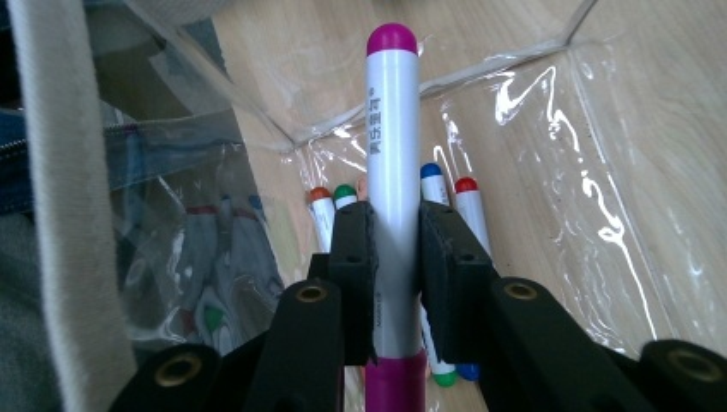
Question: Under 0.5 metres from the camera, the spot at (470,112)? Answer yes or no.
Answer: Yes

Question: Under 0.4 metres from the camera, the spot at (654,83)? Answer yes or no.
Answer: Yes

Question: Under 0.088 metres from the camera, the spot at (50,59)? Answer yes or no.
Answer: Yes

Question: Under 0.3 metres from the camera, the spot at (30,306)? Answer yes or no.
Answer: Yes

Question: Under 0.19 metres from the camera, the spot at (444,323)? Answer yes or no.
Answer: Yes

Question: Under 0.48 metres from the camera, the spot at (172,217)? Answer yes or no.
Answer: Yes

